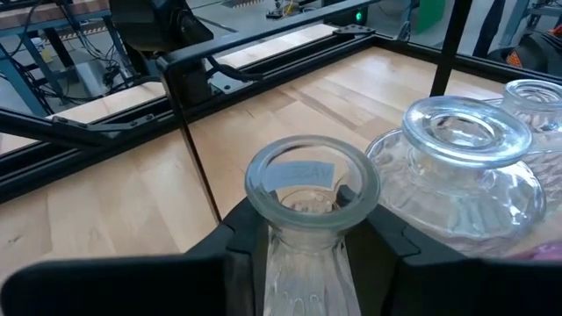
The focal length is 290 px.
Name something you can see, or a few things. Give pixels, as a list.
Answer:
- round clear vase (464, 150)

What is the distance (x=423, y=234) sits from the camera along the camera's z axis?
68 mm

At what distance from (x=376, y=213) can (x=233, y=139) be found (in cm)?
29.8

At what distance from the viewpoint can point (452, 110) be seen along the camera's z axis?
0.123 meters

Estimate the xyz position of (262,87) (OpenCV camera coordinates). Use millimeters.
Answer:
(-27, -107, 447)

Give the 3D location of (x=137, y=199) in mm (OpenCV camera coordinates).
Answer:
(-149, 46, 298)

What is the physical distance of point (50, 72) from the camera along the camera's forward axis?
204.9 cm

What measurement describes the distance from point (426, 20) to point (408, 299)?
133.68 inches

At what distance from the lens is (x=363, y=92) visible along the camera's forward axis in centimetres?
42.2

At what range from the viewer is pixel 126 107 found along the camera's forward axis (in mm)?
454

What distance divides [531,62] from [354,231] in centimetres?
146.4

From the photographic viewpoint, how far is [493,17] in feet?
3.999

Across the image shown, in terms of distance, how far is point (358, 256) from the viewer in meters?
0.084

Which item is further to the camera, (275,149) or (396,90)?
(396,90)

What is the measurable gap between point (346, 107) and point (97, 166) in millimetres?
328

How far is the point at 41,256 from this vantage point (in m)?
0.255

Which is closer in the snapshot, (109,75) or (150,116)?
(150,116)

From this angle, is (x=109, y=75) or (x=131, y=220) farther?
(x=109, y=75)
